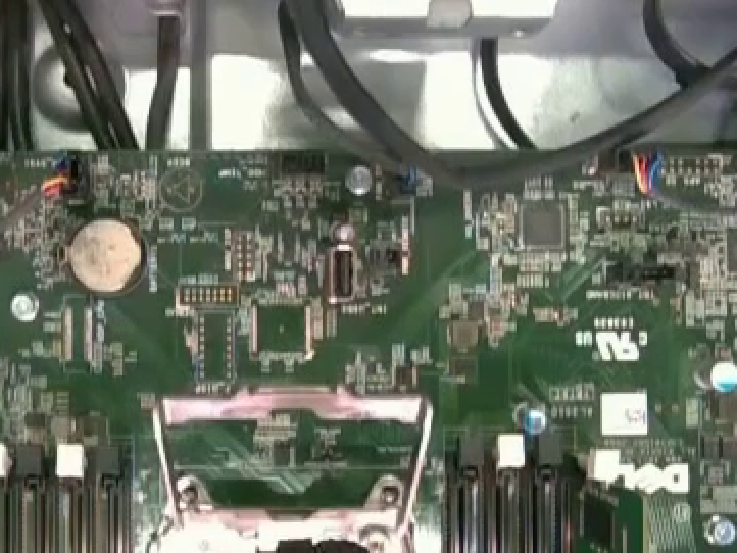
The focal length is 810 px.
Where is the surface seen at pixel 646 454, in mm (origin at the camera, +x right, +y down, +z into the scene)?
(77, 50, 239)

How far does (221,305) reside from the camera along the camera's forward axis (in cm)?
22.5

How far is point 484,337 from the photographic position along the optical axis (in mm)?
234

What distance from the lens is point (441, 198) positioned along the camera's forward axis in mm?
234

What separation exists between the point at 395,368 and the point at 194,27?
0.118m

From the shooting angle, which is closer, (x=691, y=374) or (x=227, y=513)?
(x=227, y=513)

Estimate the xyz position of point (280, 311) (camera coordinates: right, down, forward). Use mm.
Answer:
(-25, 10, 227)

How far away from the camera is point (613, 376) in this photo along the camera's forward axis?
23.8 cm

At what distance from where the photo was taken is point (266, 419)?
225 mm

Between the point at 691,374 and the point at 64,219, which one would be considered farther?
the point at 691,374

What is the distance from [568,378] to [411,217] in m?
0.063

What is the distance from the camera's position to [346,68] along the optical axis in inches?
6.71

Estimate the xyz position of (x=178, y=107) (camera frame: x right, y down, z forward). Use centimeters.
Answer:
(-5.7, -5.1, 24.0)

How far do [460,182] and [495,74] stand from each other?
42mm

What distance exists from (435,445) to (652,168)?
0.094 metres

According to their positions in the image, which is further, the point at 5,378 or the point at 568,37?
the point at 568,37

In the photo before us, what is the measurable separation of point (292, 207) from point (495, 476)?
93 mm

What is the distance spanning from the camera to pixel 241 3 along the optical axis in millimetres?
241

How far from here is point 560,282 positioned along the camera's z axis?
0.777 ft

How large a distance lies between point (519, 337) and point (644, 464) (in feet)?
0.163

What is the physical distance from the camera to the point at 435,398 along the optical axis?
0.759ft
